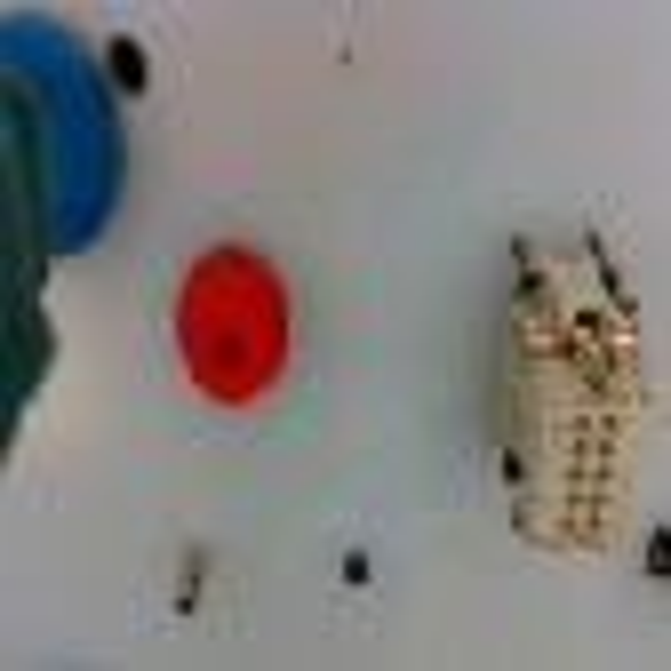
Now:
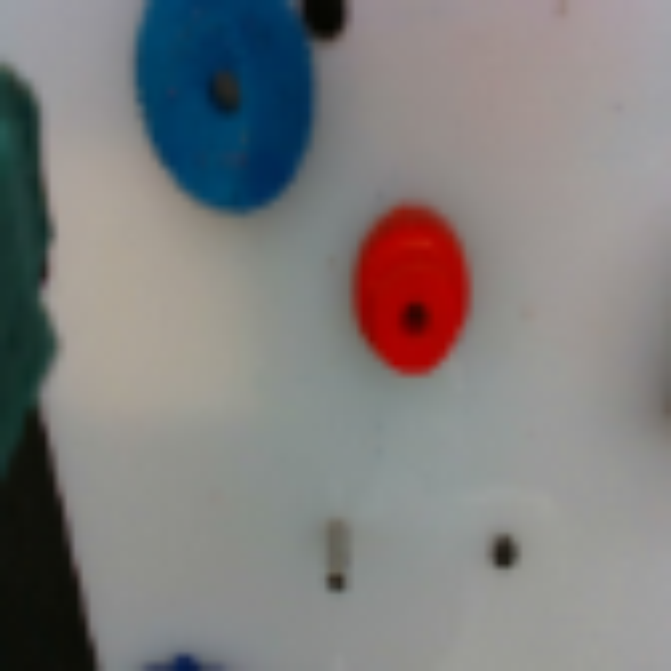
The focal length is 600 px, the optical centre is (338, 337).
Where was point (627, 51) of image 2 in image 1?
out of view
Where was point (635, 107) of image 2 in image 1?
out of view
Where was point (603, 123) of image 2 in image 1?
out of view
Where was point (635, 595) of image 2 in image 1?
out of view
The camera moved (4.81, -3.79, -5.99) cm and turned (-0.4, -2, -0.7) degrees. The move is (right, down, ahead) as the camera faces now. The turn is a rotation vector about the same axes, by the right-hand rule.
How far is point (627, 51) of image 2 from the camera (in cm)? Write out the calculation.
Match in image 1: out of view, so can't triangulate
Depth by eye ≈ 24.0 cm
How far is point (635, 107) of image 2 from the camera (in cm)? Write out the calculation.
Match in image 1: out of view, so can't triangulate
Depth by eye ≈ 24.9 cm
